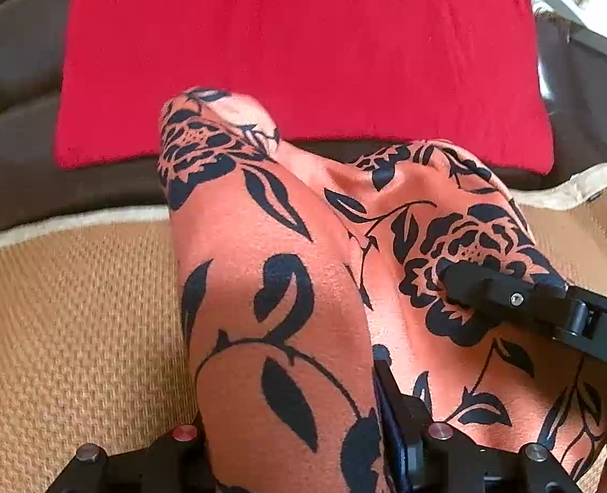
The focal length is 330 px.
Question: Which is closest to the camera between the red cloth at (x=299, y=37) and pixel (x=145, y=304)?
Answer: pixel (x=145, y=304)

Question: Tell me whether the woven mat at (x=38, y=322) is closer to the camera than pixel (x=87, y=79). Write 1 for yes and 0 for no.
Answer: 1

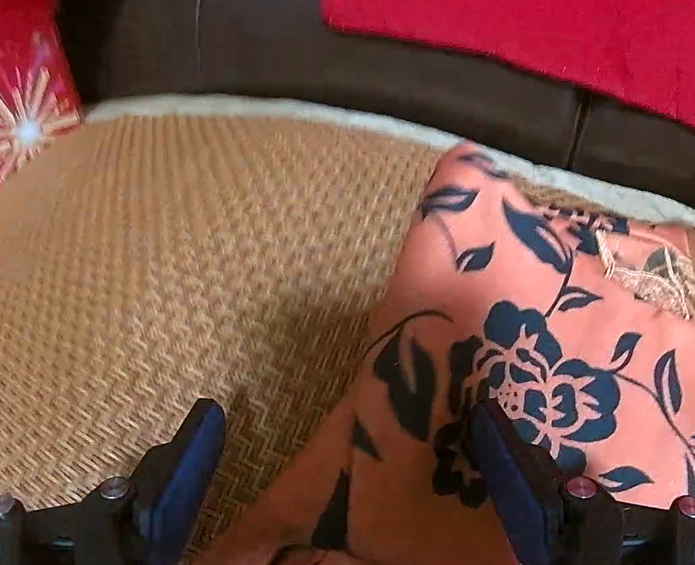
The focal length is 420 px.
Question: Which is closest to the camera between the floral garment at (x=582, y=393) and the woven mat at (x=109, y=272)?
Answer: the floral garment

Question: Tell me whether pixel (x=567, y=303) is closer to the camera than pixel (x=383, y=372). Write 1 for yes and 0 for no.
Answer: 0

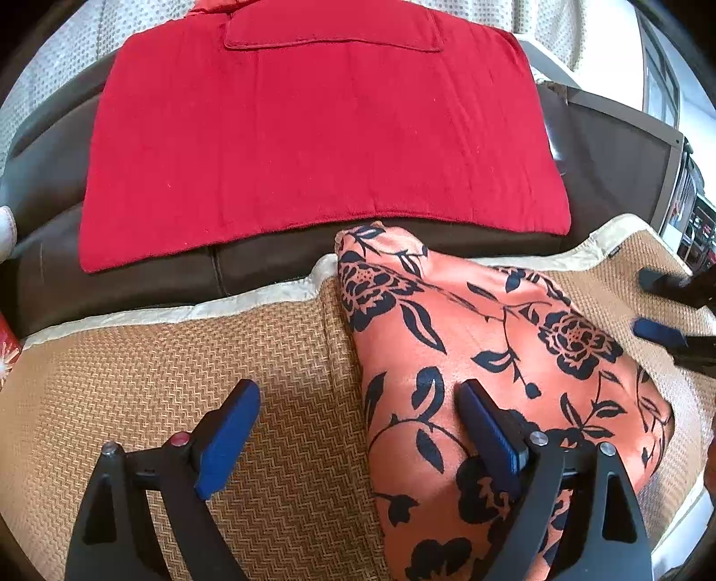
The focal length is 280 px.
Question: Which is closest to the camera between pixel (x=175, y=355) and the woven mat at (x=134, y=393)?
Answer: the woven mat at (x=134, y=393)

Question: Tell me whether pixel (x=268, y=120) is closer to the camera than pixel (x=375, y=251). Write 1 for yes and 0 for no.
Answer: 0

